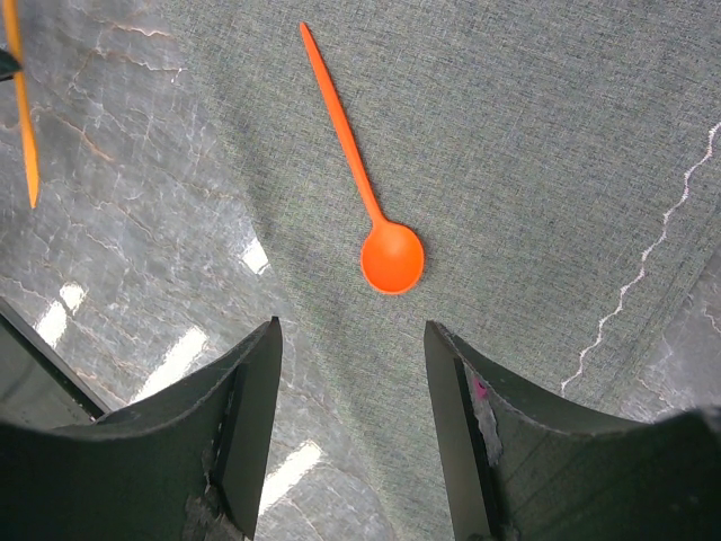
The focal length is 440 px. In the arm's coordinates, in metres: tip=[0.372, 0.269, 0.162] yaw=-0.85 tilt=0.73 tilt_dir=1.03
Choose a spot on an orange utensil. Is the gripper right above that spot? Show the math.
Orange utensil: at (28, 134)
Spot straight below the gripper: (408, 268)
Offset right in the picture ~ -0.309 m
Offset up in the picture ~ 0.093 m
Picture right, in the arm's axes = (cos(yaw), sin(yaw)) = (cos(-0.85), sin(-0.85)) = (0.660, -0.751)
Picture up, in the arm's axes = (-sin(yaw), cos(yaw)) = (0.751, 0.660)
Move = offset right * picture right + offset up * picture up = -0.309 * (0.660, -0.751) + 0.093 * (0.751, 0.660) = (-0.134, 0.293) m
Target = tip + move = (0.372, 0.269) + (-0.134, 0.293) = (0.238, 0.562) m
Length of the move = sqrt((-0.134)**2 + 0.293**2) = 0.322 m
Lined up (within 0.02 m)? 0.322 >= 0.02, so no
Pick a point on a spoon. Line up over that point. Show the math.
Spoon: at (391, 254)
Spot straight below the gripper: (408, 268)
Offset right in the picture ~ -0.012 m
Offset up in the picture ~ 0.008 m
Picture right, in the arm's axes = (cos(yaw), sin(yaw)) = (cos(-0.85), sin(-0.85)) = (0.660, -0.751)
Picture up, in the arm's axes = (-sin(yaw), cos(yaw)) = (0.751, 0.660)
Move = offset right * picture right + offset up * picture up = -0.012 * (0.660, -0.751) + 0.008 * (0.751, 0.660) = (-0.002, 0.014) m
Target = tip + move = (0.372, 0.269) + (-0.002, 0.014) = (0.370, 0.283) m
Length of the move = sqrt((-0.002)**2 + 0.014**2) = 0.014 m
Lined up already (within 0.02 m)? 0.014 < 0.02, so yes
